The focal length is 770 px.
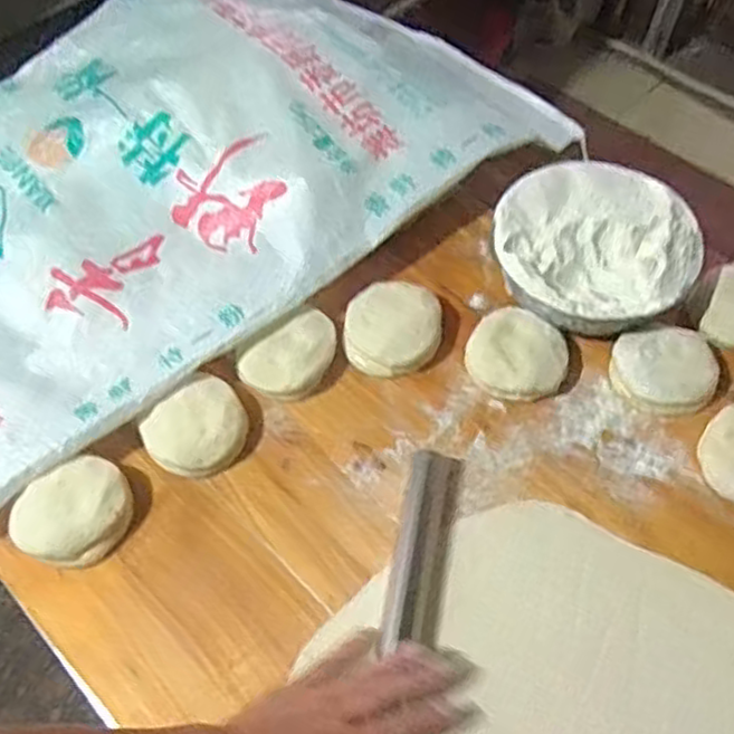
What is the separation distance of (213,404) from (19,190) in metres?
0.35

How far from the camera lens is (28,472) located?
668 millimetres

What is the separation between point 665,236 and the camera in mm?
766

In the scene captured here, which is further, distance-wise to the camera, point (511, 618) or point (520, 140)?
point (520, 140)

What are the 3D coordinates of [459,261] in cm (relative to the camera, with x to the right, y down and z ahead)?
(10.2, -11.3, 85.4)

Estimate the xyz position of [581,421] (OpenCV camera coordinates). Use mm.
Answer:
(206, 53, 732)

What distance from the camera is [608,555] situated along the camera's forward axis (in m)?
0.66

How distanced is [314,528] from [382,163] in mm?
390

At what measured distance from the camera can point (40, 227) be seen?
830 mm

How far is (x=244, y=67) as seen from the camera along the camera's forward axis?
2.876 ft

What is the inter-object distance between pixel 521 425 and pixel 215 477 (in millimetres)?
294

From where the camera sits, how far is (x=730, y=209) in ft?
6.42

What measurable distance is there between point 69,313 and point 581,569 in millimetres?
549

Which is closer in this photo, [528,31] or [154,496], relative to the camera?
[154,496]

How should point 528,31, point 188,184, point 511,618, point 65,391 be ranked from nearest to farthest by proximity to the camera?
point 511,618 < point 65,391 < point 188,184 < point 528,31

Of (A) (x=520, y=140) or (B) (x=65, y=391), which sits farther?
(A) (x=520, y=140)

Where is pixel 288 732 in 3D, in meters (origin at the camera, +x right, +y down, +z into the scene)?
(-0.055, 0.258, 0.518)

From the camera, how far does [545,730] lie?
0.58 metres

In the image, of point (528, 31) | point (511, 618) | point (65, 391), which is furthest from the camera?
point (528, 31)

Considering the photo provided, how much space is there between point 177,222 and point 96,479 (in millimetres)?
300

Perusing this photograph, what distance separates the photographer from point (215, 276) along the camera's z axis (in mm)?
783

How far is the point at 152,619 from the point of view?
631 millimetres

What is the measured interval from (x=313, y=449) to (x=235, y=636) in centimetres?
18.7
